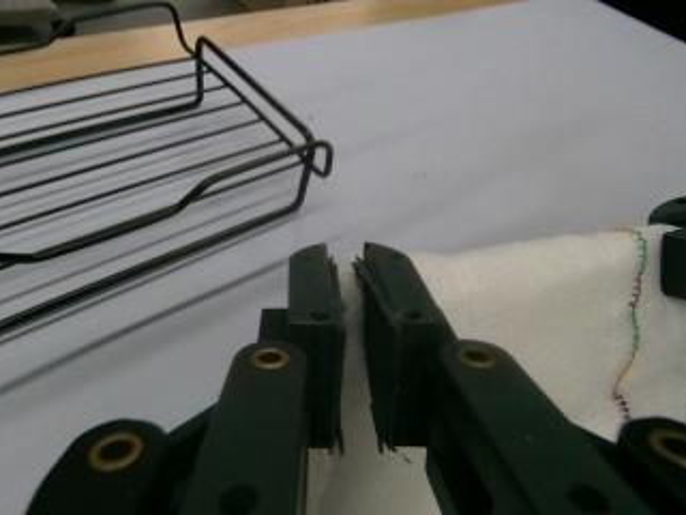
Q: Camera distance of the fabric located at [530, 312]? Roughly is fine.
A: 12 cm
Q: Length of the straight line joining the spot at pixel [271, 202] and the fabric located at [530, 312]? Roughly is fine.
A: 15 cm
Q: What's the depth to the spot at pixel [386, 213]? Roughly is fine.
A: 25 cm
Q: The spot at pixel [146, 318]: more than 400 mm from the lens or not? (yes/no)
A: no
